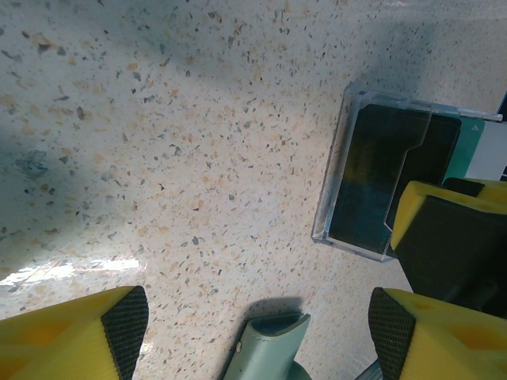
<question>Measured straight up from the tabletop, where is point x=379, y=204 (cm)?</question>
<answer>3.3</answer>
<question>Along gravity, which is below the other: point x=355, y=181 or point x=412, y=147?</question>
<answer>point x=355, y=181</answer>
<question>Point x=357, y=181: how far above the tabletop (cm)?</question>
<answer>1.7</answer>
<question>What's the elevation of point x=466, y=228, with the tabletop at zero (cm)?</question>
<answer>8.6</answer>
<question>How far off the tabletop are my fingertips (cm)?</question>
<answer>5.5</answer>
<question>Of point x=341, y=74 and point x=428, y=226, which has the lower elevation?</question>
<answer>point x=341, y=74</answer>
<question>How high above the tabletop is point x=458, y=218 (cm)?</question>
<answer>8.2</answer>
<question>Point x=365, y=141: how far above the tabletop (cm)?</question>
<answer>1.6</answer>
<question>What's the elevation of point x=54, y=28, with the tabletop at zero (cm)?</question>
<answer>0.0</answer>
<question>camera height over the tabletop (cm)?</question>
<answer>10.3</answer>
